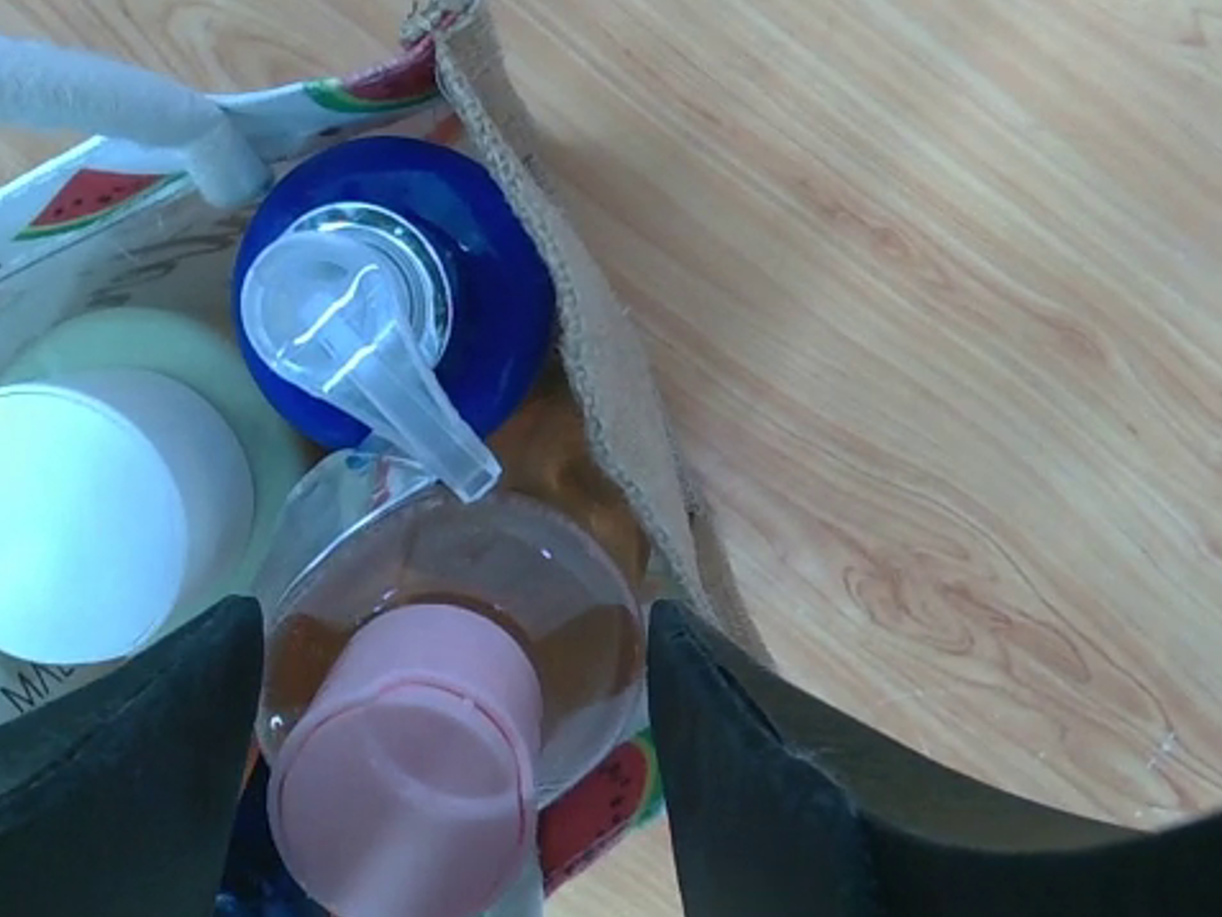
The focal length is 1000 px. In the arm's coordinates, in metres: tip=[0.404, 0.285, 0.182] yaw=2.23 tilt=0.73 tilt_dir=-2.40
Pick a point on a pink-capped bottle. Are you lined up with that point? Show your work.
Pink-capped bottle: pixel (406, 795)
Spot straight below the gripper: (452, 626)
Offset right in the image ≈ -0.001 m
Offset up in the image ≈ -0.008 m
Image right, in the arm's axes = (cos(yaw), sin(yaw)) = (cos(2.23), sin(2.23)) = (-0.612, 0.790)
Image up, in the arm's axes = (-sin(yaw), cos(yaw)) = (-0.790, -0.612)
Move = offset right · image right + offset up · image up = -0.001 · (-0.612, 0.790) + (-0.008) · (-0.790, -0.612) = (0.007, 0.004) m
New position = tip + move = (0.404, 0.285) + (0.007, 0.004) = (0.411, 0.289) m
Distance to move = √(0.007² + 0.004²) = 0.008 m
Lined up (within 0.02 m)? 0.008 < 0.02, so yes
